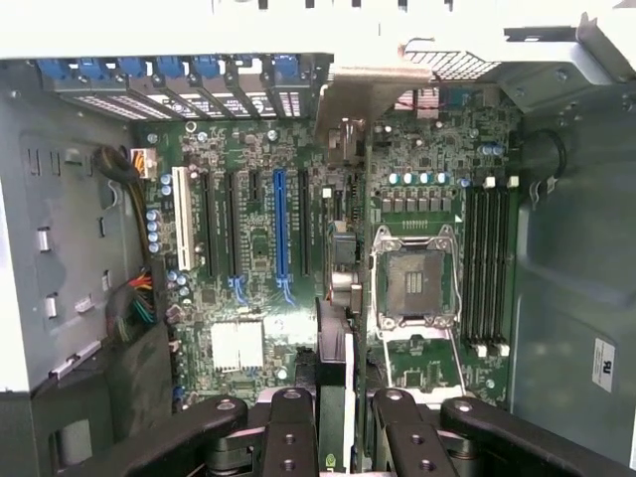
Q1. camera to the surface at <379, 179> distance pls
(in m)
A1. About 0.334 meters.

Q2. I'm trying to figure out how much farther back the surface at <610, 381> is than the surface at <207, 423>. Any idea in m?
A2. My estimate is 0.146 meters.

Q3. The surface at <260, 291> or the surface at <166, 111>: which one is nearer the camera?
A3. The surface at <166, 111> is closer to the camera.

Q4. Tell me the distance from the viewpoint to the surface at <451, 105>. (in m)
A4. It's about 0.324 meters away.

Q5. Give me the depth of the surface at <192, 263>. (in m)
A5. The depth is 0.334 meters.

